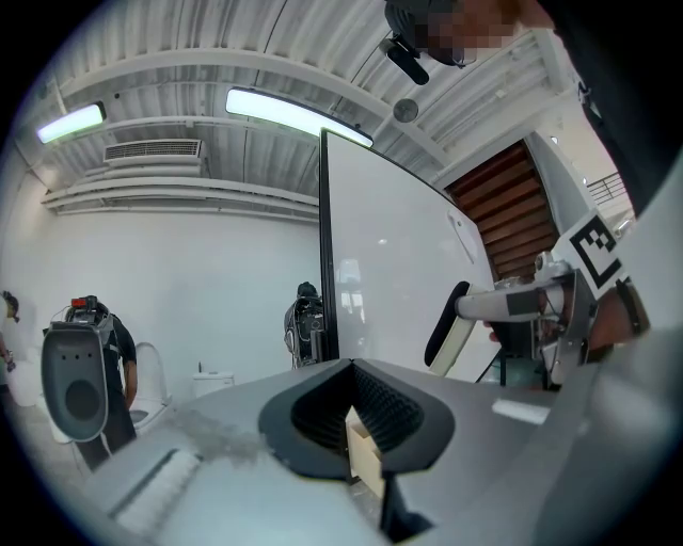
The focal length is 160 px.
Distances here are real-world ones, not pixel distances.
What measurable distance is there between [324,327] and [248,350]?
1.585 m

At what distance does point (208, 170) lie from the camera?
51.82 inches

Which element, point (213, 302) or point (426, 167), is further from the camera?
point (426, 167)

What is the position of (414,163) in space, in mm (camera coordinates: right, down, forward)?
(844, -1357, 1639)

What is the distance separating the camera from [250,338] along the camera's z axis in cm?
141.1

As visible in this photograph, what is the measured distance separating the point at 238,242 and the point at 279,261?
518 mm

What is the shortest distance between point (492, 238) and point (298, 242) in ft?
10.499

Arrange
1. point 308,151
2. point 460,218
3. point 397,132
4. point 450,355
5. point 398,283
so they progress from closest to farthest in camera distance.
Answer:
point 450,355 → point 398,283 → point 460,218 → point 397,132 → point 308,151

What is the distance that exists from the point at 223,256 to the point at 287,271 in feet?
2.408

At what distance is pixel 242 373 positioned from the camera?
1.258 meters

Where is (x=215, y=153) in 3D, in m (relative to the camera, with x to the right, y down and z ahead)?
(-1.359, -1.280, 1.164)

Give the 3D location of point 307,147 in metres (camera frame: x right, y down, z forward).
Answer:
(-0.390, -1.341, 1.411)

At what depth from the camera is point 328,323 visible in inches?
9.96

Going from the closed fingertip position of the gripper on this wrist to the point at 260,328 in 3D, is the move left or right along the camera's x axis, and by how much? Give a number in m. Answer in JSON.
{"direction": "left", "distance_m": 0.869}

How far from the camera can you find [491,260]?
7.913 ft

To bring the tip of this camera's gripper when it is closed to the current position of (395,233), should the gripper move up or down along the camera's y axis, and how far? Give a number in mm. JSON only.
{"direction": "up", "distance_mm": 164}

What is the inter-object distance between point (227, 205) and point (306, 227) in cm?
104.3

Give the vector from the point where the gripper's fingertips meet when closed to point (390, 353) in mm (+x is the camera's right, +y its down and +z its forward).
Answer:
(83, 106, 191)

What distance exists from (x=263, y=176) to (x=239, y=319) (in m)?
1.668

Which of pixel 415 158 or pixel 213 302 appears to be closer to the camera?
pixel 213 302

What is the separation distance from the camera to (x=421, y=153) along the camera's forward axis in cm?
148.6

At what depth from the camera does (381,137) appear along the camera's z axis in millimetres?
1309

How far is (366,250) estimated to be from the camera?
0.336 metres

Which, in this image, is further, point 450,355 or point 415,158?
point 415,158

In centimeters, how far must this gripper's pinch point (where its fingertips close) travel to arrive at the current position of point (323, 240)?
22.1

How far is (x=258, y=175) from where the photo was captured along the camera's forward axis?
5.333ft

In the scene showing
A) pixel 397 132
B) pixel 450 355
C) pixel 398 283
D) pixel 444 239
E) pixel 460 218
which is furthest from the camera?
pixel 397 132
